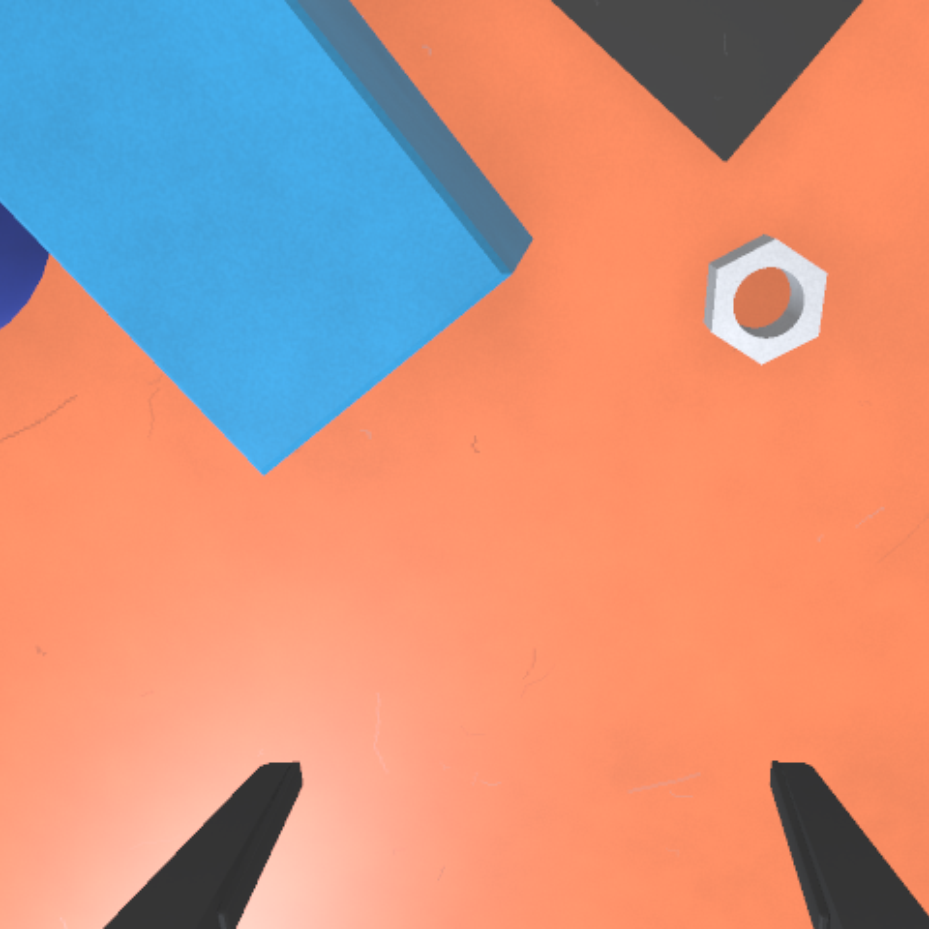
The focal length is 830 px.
Query: Is the point at (328, 57) to your left, gripper-wise?
Result: yep
Query: whats the distance gripper tips -> the nut
In centimeters, please. No need to be exact. Digits only.
Result: 12
Query: Depth reading at the block at (231, 190) (centimeters)? No need to be exact. Digits only.
Result: 13
Query: Lateral offset, tool tip to the block at (231, 190) (centimeters)? No need to be exact. Digits only. Count left as positive.
Result: 5
Query: What depth does the camera see the point at (328, 57) at (centimeters)? No need to be exact. Digits only.
Result: 13
